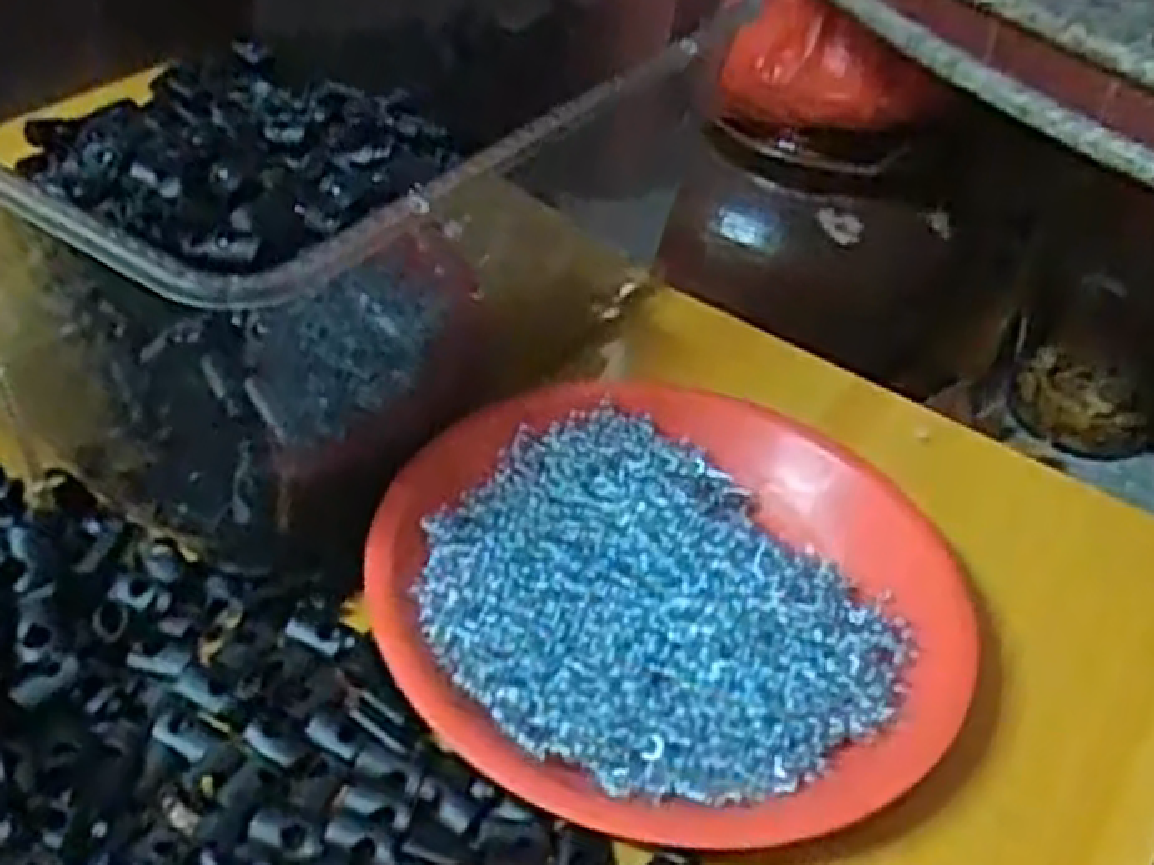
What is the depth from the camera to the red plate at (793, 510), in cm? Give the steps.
Edge pixels: (367, 616), (977, 616)
Real size parallel to the image plane ~ 19.9 cm
Apparent size = 977 - 367 = 610 px
Focal length ~ 1320 px
Depth = focal length * real size / apparent size = 1320 * 19.9 / 610 = 43.1 cm
